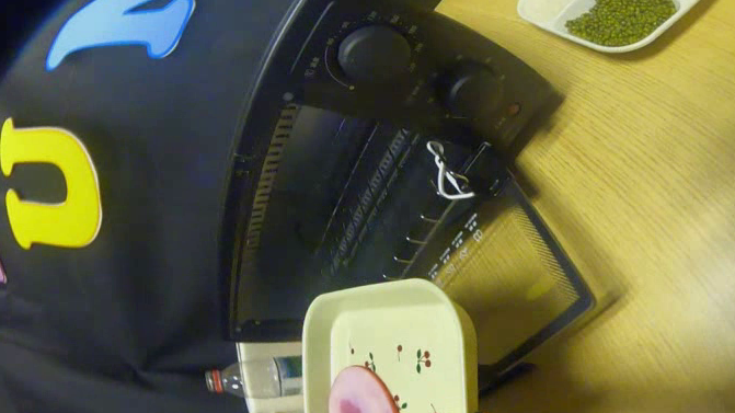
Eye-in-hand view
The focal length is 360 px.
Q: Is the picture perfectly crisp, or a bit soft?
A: A bit soft
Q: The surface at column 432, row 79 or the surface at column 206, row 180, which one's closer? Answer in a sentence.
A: That's the surface at column 432, row 79.
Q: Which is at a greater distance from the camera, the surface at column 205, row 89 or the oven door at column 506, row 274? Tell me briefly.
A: The surface at column 205, row 89, I'd say.
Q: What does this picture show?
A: A black toaster oven with its door open sits on a wooden table, with a pale tray decorated with cherries in front of it and colorful letters on a dark backdrop.
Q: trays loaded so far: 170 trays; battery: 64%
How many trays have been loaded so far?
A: 170 trays
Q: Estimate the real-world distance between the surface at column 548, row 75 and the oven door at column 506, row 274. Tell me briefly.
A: Roughly 0.175 m in a straight line.
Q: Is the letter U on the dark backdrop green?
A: No, it's yellow.
